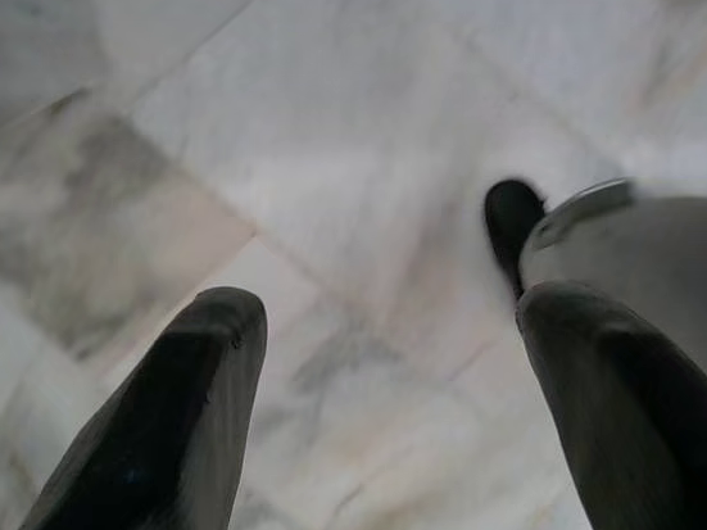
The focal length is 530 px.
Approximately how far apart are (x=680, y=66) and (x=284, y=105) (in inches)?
17.62

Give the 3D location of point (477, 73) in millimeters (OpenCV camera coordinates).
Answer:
(142, -218, 597)

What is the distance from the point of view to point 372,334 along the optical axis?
0.645 m

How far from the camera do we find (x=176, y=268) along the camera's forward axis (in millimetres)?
677

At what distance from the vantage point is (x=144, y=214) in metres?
0.676

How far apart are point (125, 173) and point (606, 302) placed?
0.689 meters

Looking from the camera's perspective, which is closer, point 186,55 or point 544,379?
point 544,379

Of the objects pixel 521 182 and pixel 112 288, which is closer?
pixel 521 182

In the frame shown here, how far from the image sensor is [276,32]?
0.629m

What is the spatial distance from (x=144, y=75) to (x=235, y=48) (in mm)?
123

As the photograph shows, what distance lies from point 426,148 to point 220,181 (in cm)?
25.7

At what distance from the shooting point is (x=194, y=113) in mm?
652

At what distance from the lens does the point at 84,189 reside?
689mm

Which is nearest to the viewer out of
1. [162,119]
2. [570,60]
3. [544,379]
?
[544,379]

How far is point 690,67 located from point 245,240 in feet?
1.788

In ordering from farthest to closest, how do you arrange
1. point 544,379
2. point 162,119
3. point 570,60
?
point 162,119 > point 570,60 > point 544,379

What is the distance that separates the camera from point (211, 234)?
665mm

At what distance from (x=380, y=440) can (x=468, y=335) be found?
17.6 centimetres

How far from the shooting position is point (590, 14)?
57.5cm

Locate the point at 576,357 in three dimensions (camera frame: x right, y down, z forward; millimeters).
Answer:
(35, 14, 80)

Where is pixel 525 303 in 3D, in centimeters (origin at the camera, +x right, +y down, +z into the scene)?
(3.5, 0.8, 10.4)

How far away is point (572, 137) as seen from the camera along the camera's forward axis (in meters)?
0.589
